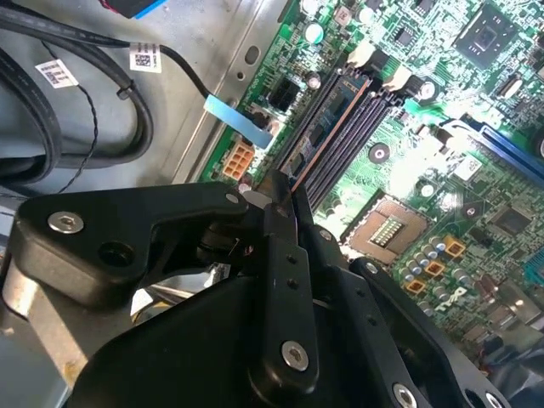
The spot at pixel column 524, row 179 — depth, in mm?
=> About 200 mm
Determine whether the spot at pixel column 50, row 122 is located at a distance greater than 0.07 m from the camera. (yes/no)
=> Yes
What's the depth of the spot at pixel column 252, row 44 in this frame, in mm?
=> About 168 mm
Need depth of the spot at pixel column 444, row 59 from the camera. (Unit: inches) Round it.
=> About 6 in
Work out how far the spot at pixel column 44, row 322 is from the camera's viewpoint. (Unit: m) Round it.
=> About 0.07 m
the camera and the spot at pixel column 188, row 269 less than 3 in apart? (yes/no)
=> No
